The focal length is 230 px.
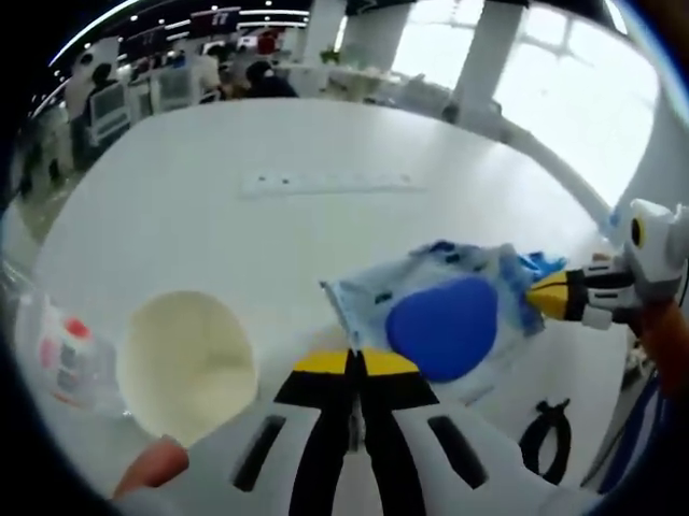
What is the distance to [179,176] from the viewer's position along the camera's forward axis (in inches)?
10.10

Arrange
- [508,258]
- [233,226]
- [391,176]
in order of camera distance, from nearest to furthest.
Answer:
[508,258] < [233,226] < [391,176]

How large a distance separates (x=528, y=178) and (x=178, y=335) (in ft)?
3.469

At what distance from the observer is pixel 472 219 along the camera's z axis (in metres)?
0.329

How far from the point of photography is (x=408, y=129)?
61.0 cm

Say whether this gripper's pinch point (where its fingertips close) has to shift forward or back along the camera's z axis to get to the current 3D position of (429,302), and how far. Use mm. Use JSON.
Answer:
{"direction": "forward", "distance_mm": 28}

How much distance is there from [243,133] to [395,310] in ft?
1.453

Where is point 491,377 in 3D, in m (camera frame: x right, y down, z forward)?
(0.120, 0.110, 0.151)

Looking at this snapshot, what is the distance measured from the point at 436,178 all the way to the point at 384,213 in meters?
0.185

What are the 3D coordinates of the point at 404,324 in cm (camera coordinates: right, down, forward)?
(3.3, 4.7, 14.0)

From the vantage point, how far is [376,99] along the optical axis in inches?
82.49

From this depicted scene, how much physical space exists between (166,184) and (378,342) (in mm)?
346

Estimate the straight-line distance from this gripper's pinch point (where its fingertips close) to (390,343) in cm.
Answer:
2.9

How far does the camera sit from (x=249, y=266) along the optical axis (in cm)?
19.2

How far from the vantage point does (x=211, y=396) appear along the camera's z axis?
0.366 ft

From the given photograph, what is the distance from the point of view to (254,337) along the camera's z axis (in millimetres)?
152

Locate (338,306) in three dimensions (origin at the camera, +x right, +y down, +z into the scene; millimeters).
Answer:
(-9, 32, 130)

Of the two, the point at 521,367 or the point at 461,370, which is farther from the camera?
the point at 521,367

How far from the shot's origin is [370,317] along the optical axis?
5.44 inches

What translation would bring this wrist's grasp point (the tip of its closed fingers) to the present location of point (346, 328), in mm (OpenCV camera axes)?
(-2, -7, 1)

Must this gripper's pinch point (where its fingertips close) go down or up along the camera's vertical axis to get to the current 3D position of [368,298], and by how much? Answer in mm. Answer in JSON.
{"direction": "up", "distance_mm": 21}

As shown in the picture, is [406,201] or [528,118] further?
[528,118]

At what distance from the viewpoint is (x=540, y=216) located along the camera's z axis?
1.488ft

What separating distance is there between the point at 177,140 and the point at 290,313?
0.470 meters

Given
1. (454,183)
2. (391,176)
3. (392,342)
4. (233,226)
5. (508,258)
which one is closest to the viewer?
(392,342)

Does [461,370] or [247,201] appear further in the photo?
[247,201]

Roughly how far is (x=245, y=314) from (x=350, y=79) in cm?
333.3
